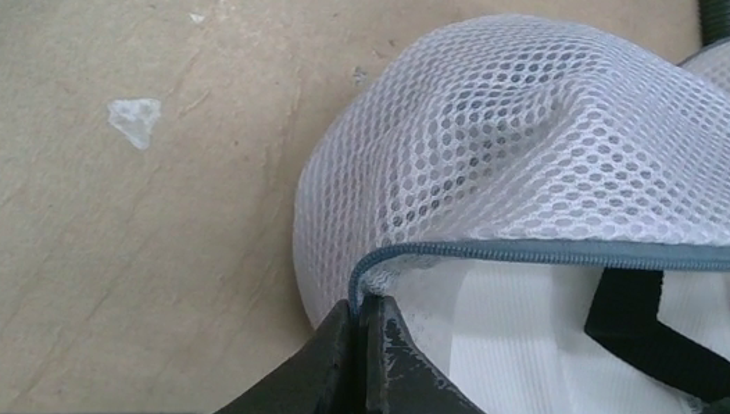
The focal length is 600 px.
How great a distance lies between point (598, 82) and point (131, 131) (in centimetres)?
14.7

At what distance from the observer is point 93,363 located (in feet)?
0.64

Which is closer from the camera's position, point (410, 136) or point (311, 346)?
point (311, 346)

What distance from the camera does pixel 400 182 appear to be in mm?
151

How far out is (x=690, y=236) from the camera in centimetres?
12.9

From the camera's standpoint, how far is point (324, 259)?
178 mm

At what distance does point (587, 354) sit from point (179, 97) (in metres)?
0.16

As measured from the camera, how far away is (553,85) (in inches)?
5.99

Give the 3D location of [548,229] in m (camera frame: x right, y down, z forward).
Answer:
(0.040, 0.005, 0.127)

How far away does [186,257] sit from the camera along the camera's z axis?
209 millimetres

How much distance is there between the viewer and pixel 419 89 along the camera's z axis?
17.4 cm

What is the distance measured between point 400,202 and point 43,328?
12.2 centimetres

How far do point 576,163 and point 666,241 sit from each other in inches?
1.03

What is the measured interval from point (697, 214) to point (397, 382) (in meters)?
0.09

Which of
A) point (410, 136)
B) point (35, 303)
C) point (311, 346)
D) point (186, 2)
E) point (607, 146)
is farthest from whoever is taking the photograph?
point (186, 2)

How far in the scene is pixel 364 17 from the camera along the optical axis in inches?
9.45

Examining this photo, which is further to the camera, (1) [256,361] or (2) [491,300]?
(1) [256,361]

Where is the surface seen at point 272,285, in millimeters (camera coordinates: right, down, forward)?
(-34, 29, 221)

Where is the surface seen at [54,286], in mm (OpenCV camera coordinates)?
(-97, 25, 191)

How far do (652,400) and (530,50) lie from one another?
0.12m

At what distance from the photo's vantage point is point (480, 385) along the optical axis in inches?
6.91

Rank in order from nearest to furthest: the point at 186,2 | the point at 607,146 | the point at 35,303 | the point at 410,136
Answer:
the point at 607,146
the point at 410,136
the point at 35,303
the point at 186,2

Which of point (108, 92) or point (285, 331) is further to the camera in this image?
point (285, 331)
